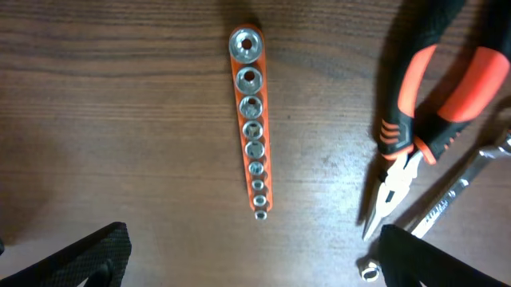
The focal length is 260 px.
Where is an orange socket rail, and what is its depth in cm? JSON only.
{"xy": [245, 39], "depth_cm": 12.0}
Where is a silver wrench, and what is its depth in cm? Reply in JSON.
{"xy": [496, 151], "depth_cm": 16.0}
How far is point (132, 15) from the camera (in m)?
0.135
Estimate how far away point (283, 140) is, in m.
0.168
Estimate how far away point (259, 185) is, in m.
0.172
